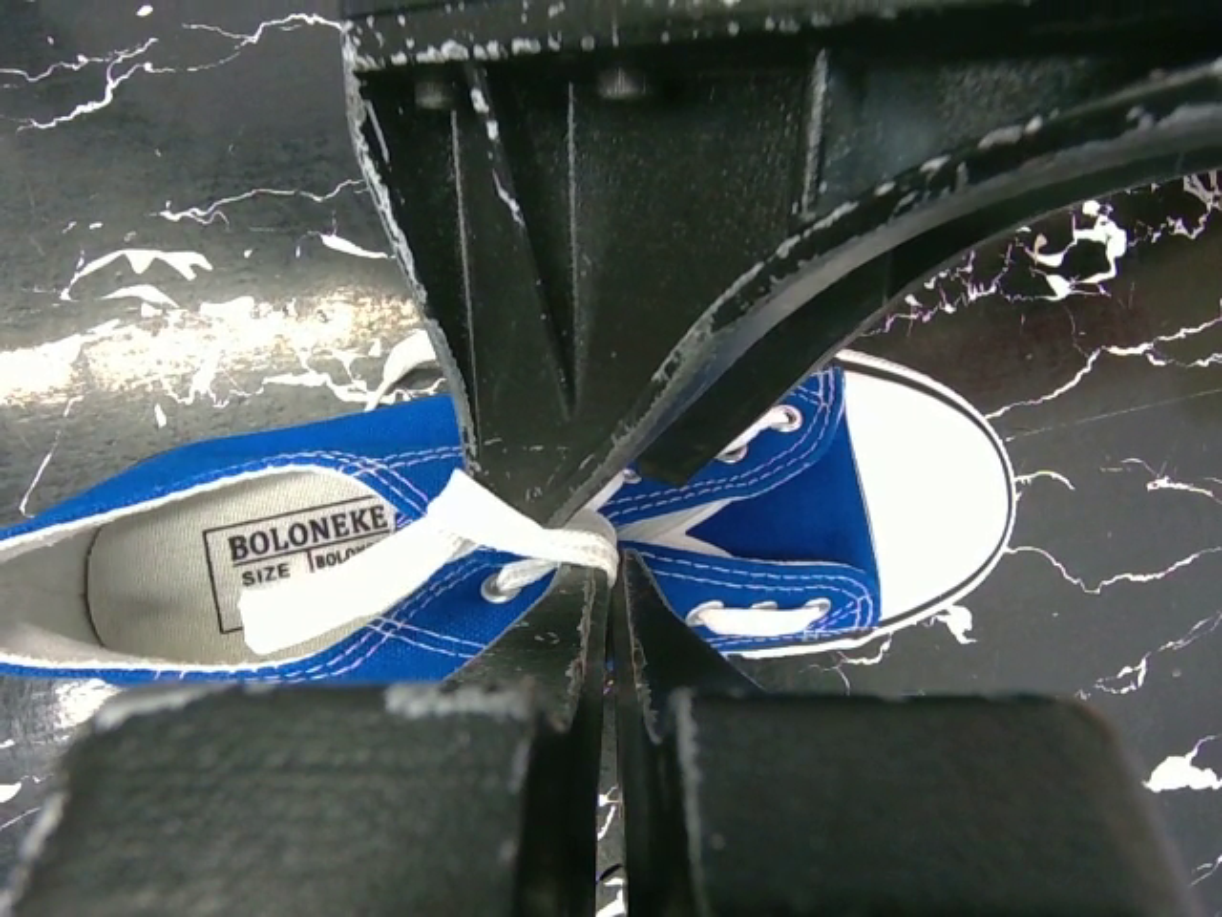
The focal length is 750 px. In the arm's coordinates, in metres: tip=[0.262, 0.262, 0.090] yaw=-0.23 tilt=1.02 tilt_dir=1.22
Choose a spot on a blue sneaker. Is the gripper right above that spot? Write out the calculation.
Blue sneaker: pixel (413, 574)
Going straight down, the gripper lands at: (609, 563)
Gap right in the image ≈ -0.039 m
Gap up in the image ≈ -0.002 m
Image right, in the arm's axes = (cos(yaw), sin(yaw)) = (cos(-0.23), sin(-0.23)) = (0.974, -0.228)
Image up, in the arm's axes = (-sin(yaw), cos(yaw)) = (0.228, 0.974)
Move = gap right × image right + gap up × image up = -0.039 × (0.974, -0.228) + (-0.002) × (0.228, 0.974) = (-0.038, 0.007) m
New position = tip + move = (0.262, 0.262) + (-0.038, 0.007) = (0.224, 0.269) m
Length of the move = √((-0.038)² + 0.007²) = 0.039 m
Lined up (within 0.02 m)? 0.039 ≥ 0.02, so no
